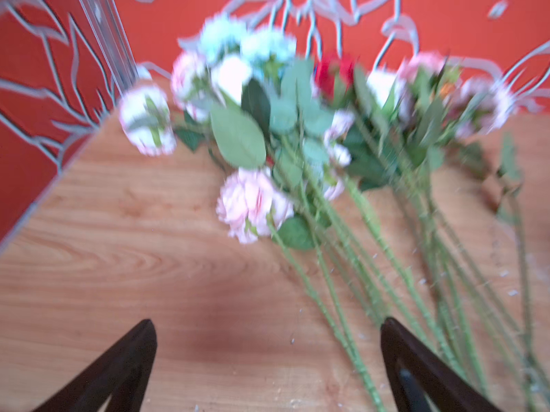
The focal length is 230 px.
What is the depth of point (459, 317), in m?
0.21
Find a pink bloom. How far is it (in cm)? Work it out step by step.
Pixel: (251, 196)
Endpoints: (227, 177), (270, 231)
Span in pixels = sqrt((270 - 227)^2 + (231 - 177)^2) = 69 px
Actual span: about 6.5 cm
Distance from the camera = focal length * actual span / span in pixels = 230 * 6.5 / 69 = 21.7 cm
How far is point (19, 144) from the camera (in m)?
0.29
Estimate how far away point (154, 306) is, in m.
0.21
